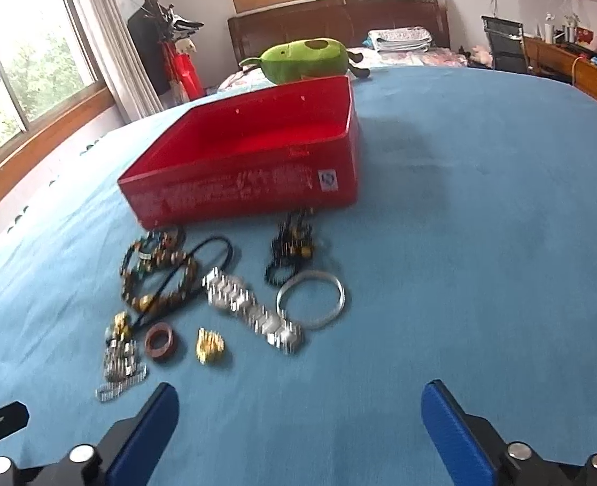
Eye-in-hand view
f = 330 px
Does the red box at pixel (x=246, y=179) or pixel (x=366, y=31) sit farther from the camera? pixel (x=366, y=31)
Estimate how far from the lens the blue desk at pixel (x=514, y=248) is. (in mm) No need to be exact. 223 millimetres
